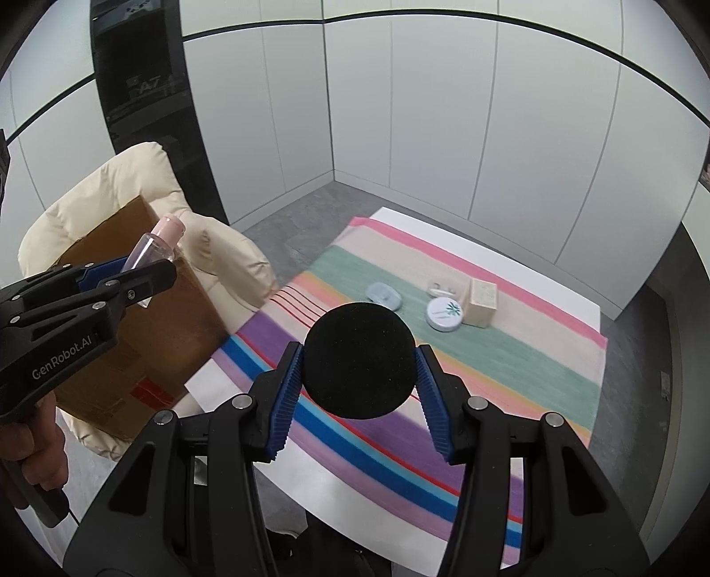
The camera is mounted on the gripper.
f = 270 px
farther from camera: the beige carton at 483,296 than the round black puff at 359,360? Answer yes or no.
yes
Find the depth of the surface at 176,360. (in metres) No need to be exact. Reply in plain English.
By my estimate, the surface at 176,360 is 0.32 metres from the camera.
Is the pale blue case at 383,294 in excess of 0.3 metres from the lens? Answer yes or no.
yes
Determine the additional camera distance of the white table at 504,267 over the round white tin at 445,314. (in metres) No need to be exact. Reply in plain English.
Depth-wise, the white table at 504,267 exceeds the round white tin at 445,314 by 0.08 metres.
Find the distance between the surface at 487,235 and the camera. (in metres) No need to be exact. Reply in plain English.
The surface at 487,235 appears at a camera distance of 1.17 metres.
